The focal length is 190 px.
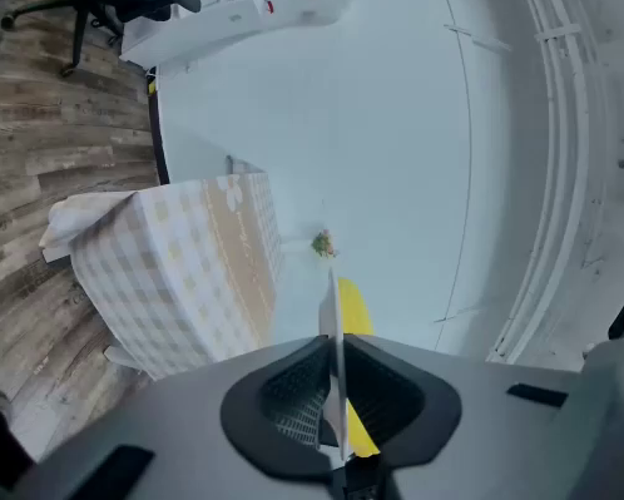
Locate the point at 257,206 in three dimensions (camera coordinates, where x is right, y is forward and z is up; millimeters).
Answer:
(-247, 836, 197)

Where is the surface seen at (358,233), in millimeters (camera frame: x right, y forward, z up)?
(309, 1217, 108)

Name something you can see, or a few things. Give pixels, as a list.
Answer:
- floor (1, 117)

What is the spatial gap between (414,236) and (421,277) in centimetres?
38.7

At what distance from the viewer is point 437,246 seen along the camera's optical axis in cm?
125.5

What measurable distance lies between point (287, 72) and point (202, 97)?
1.739 ft

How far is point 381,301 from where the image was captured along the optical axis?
1444mm

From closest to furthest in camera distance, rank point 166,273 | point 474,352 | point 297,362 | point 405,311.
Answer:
point 297,362 → point 166,273 → point 405,311 → point 474,352

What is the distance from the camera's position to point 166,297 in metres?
0.31

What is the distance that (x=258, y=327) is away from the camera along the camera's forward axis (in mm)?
669

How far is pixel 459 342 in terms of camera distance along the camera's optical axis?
5.807ft

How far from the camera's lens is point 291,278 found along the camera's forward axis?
1352mm

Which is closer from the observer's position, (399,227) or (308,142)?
(308,142)

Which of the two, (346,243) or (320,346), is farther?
(346,243)

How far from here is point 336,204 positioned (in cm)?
114.6

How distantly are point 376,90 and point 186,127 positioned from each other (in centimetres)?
116.9

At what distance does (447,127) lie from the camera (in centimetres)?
91.9

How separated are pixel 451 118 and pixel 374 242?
1.01 meters
